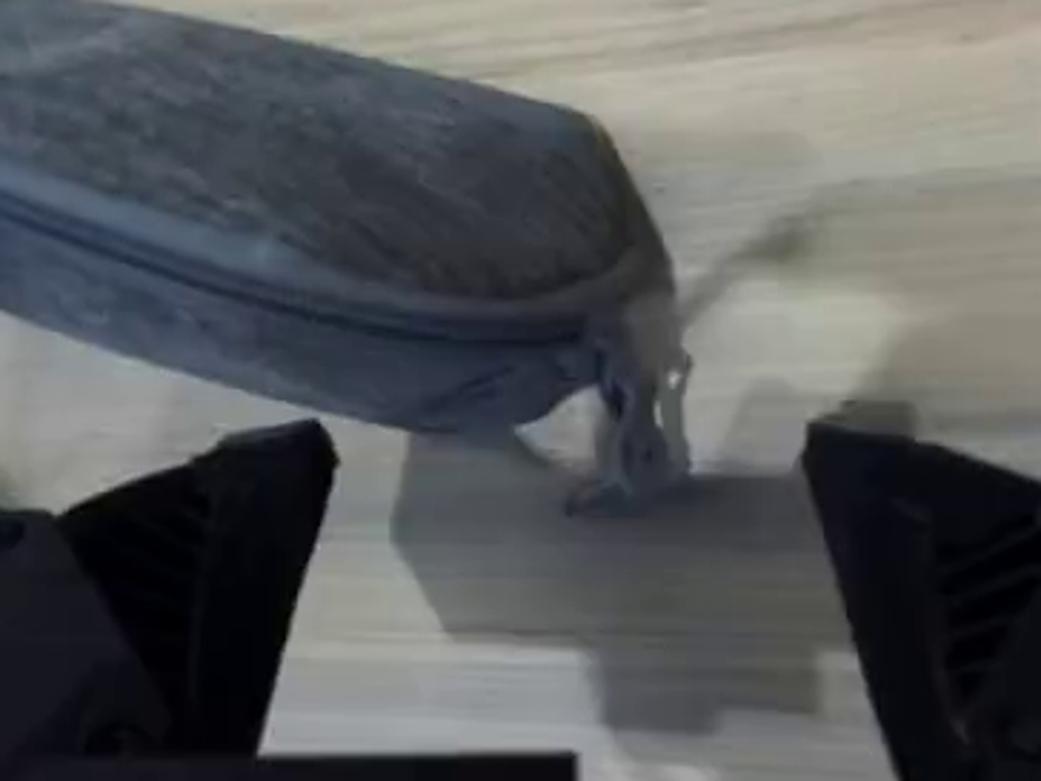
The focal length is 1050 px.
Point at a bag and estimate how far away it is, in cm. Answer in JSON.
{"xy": [341, 230], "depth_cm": 17.9}
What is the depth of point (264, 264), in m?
0.17
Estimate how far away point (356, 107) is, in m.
0.21
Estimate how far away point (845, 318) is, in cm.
23.9
